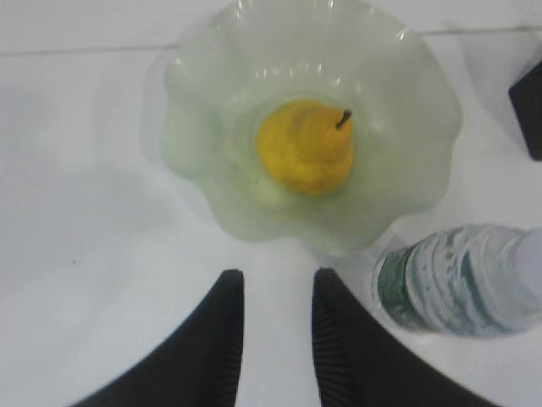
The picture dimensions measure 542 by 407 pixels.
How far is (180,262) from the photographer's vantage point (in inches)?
12.41

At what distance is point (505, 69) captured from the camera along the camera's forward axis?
1.275 feet

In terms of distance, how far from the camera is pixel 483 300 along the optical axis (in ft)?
0.583

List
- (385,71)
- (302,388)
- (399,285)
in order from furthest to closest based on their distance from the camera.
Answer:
(385,71), (302,388), (399,285)

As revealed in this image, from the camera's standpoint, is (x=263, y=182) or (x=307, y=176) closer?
(x=307, y=176)

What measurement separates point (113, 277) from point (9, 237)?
0.085 metres

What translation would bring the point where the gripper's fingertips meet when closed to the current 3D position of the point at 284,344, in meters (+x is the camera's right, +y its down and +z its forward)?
(0.007, 0.079, 0.180)

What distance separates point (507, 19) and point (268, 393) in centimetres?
40.5

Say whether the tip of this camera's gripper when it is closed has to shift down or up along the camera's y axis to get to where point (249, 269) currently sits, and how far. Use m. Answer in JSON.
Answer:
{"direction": "down", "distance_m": 0.029}

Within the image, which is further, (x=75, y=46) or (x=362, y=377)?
(x=75, y=46)

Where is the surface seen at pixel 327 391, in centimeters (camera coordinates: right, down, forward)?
(1.3, 4.7, 9.8)

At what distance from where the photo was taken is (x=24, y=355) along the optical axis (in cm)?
29.1

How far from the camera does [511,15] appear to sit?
0.414 m

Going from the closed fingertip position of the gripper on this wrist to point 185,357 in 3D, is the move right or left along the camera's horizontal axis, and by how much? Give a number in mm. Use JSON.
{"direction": "left", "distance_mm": 18}

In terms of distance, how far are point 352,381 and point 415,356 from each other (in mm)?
15

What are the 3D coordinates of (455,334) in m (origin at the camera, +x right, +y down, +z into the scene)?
(0.091, 0.071, 0.207)

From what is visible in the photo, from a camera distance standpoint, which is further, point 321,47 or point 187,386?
point 321,47

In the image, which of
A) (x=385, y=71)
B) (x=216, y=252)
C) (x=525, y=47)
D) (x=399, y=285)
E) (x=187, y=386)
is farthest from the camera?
(x=525, y=47)

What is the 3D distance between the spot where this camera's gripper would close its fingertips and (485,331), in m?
0.121

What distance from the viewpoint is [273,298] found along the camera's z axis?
1.017 ft

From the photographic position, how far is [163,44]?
37.3cm

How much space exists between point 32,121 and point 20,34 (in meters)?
0.088

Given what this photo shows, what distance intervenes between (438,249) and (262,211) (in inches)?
6.03

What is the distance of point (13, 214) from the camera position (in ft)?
1.052

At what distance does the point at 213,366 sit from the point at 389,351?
3.2 centimetres

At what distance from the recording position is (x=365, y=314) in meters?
0.092

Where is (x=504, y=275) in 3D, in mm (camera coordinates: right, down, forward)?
(95, 35, 171)
